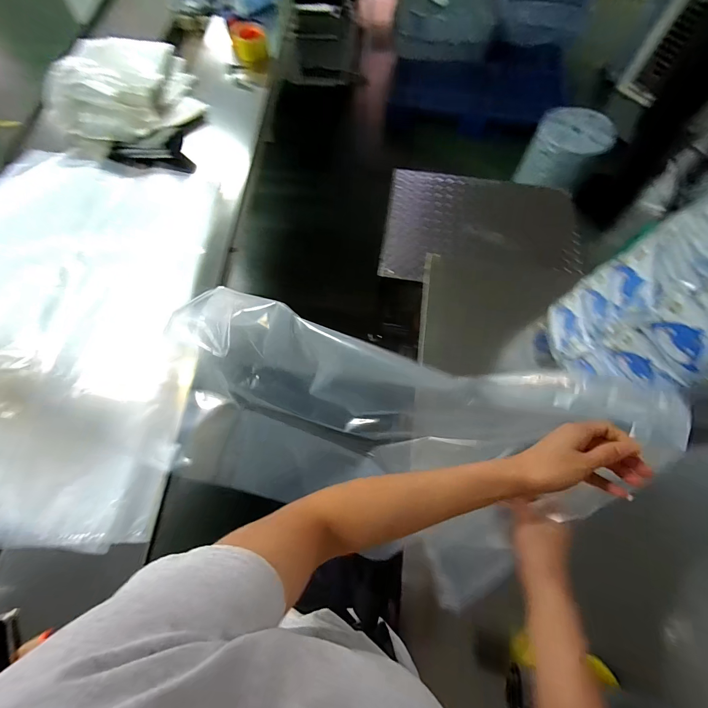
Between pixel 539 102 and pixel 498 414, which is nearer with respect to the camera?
pixel 498 414

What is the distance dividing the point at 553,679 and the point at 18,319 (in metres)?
0.990

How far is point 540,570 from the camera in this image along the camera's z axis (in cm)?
35.9

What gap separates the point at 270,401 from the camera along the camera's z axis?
1.784 ft

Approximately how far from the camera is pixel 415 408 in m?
0.506

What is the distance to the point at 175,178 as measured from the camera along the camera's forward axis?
81.4 cm

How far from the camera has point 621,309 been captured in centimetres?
55.7

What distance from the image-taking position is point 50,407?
0.584 m

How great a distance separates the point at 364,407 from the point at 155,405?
0.371 metres

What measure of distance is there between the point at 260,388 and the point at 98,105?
2.530 feet

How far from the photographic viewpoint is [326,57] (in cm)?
176.7

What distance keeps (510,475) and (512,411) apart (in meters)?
0.154

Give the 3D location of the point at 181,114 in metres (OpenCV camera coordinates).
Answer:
(-0.433, -0.600, 0.832)

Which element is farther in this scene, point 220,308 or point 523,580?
point 220,308

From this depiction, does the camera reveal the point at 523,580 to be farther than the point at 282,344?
No

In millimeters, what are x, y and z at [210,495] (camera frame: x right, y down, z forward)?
(-246, 244, 572)

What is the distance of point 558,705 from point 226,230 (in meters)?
0.871

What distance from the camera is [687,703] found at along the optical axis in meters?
0.623

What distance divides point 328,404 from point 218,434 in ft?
0.679

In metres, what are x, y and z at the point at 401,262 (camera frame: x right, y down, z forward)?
(0.162, -0.309, 1.122)

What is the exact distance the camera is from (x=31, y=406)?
1.897 feet

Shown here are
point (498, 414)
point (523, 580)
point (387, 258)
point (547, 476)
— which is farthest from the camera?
point (387, 258)

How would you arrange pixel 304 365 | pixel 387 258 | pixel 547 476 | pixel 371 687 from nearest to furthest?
pixel 371 687 → pixel 547 476 → pixel 304 365 → pixel 387 258
